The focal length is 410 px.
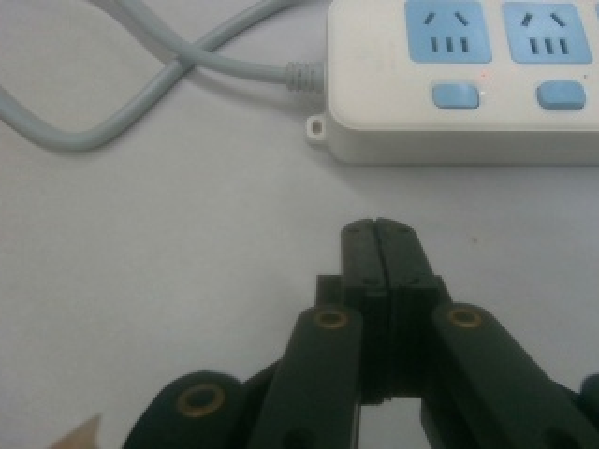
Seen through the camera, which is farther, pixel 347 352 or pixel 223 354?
pixel 223 354

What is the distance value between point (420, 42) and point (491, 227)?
0.271ft

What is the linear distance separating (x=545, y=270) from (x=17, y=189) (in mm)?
223

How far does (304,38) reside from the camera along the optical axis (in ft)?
0.67

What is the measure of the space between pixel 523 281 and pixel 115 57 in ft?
0.69

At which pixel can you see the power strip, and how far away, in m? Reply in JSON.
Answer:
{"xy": [525, 79], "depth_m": 0.154}

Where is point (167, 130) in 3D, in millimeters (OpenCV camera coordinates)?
(-59, -42, 189)

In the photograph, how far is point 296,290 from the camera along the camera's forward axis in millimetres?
161

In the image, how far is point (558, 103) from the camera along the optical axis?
0.15 meters

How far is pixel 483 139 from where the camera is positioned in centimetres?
15.4

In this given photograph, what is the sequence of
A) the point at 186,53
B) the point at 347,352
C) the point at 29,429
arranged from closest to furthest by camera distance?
1. the point at 347,352
2. the point at 29,429
3. the point at 186,53

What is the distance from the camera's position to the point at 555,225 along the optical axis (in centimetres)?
16.4

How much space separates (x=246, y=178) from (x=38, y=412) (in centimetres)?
11.4

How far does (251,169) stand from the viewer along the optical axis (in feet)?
0.59

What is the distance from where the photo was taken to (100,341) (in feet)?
0.52

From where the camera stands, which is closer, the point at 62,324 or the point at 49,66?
the point at 62,324

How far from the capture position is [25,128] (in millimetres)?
188

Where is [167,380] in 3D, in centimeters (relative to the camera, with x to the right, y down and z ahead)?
(-4.8, 5.7, 15.4)
